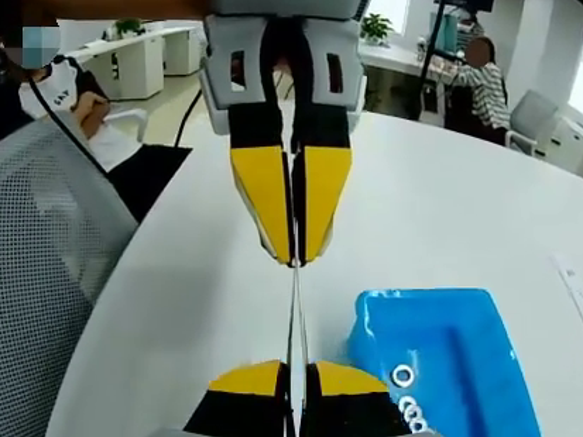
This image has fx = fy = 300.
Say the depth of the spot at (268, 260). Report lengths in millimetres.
The camera sees the spot at (268, 260) at a depth of 288 millimetres.

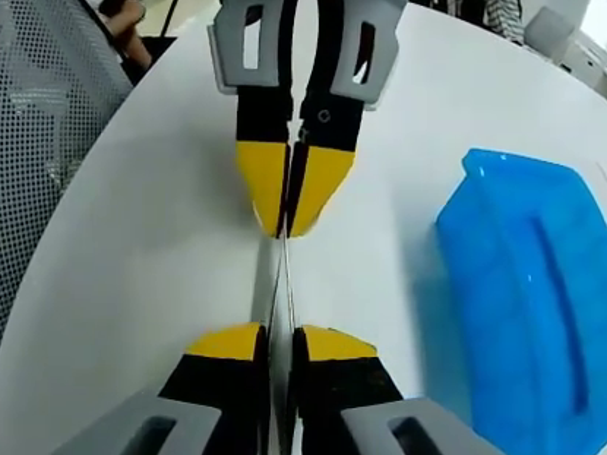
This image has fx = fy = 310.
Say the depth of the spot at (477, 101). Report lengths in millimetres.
The camera sees the spot at (477, 101) at a depth of 285 millimetres.

